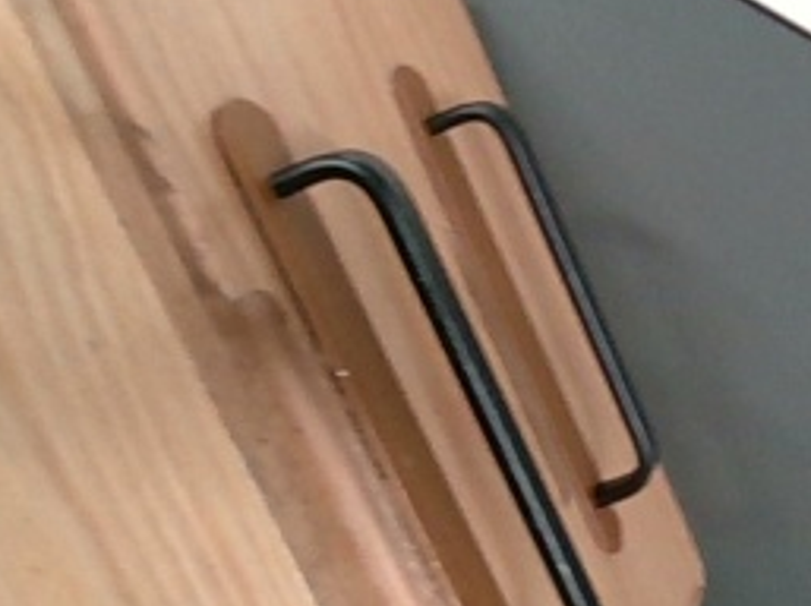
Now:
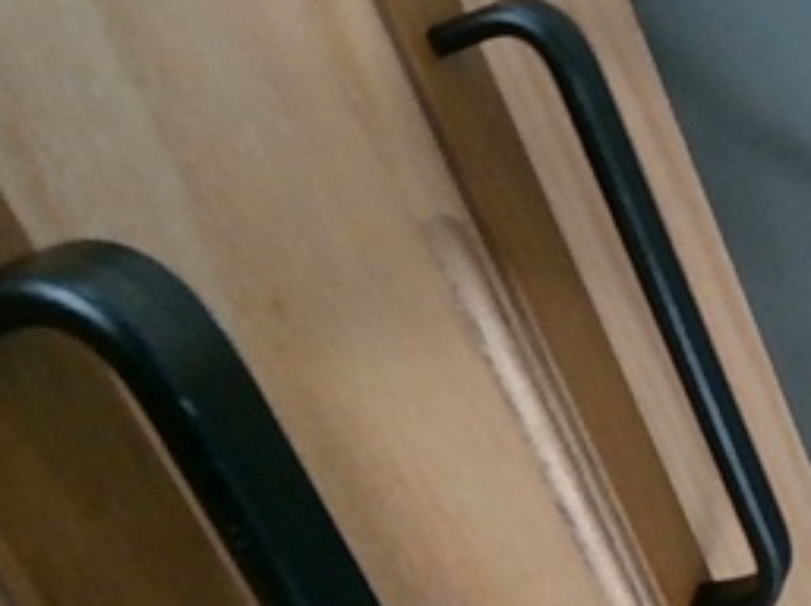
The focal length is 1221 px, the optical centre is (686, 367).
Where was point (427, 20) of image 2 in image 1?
[422, 115]
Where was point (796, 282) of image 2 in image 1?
[640, 321]
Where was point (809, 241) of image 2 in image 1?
[647, 290]
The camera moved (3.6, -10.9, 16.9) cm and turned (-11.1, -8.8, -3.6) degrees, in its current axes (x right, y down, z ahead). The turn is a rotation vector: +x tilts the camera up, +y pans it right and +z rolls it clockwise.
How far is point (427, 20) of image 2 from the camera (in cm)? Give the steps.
Match in image 1: (422, 115)
Lens distortion: small
Corrected for the turn = (422, 115) rotated by (11.1, 8.8, 3.6) degrees = (628, -149)
Disparity in x = 628 - 427 = 201 px
Pixels from centre = 628 - 686 = -58 px
Depth = (focal length * move right - pixels from centre * move ahead) / disparity = (1221 * 3.6 - (-58) * 16.9) / 201 = (4395.6 - (-980.2)) / 201 = 5375.8 / 201 = 26.7 cm
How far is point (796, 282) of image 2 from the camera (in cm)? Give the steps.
Match in image 1: (640, 321)
Lens distortion: small
Corrected for the turn = (640, 321) rotated by (11.1, 8.8, 3.6) degrees = (841, 81)
Disparity in y = 81 - 282 = -201 px
Pixels from centre = 81 - 367 = -286 px
Depth = (focal length * move down - pixels from centre * move ahead) / disparity = (1221 * (-10.9) - (-286) * 16.9) / (-201) = (-13308.9 - (-4833.4)) / (-201) = -8475.5 / (-201) = 42.2 cm
